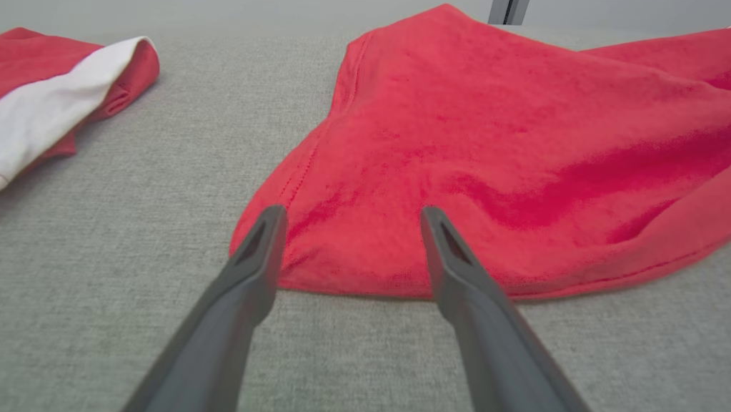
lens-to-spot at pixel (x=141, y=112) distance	21.8 centimeters
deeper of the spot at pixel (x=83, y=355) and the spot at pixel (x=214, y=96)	the spot at pixel (x=214, y=96)
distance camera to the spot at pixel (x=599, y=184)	17.4 centimeters
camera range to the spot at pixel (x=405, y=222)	15.5 centimeters
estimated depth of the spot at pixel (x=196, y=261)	14.3 centimeters
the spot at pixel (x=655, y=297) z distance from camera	13.3 centimeters
